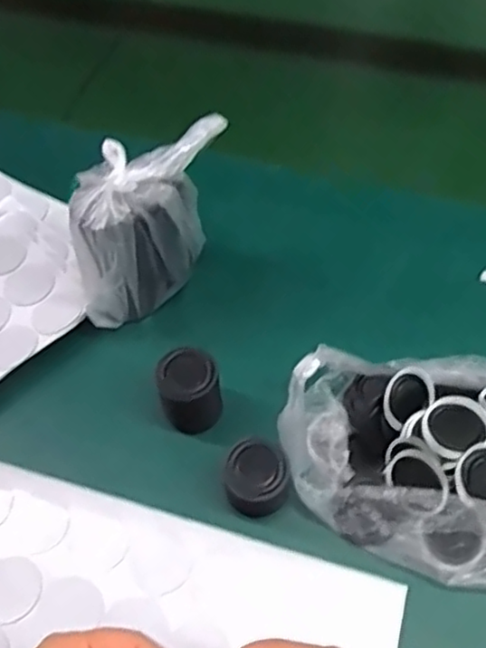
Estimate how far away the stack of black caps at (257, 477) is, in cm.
40.8
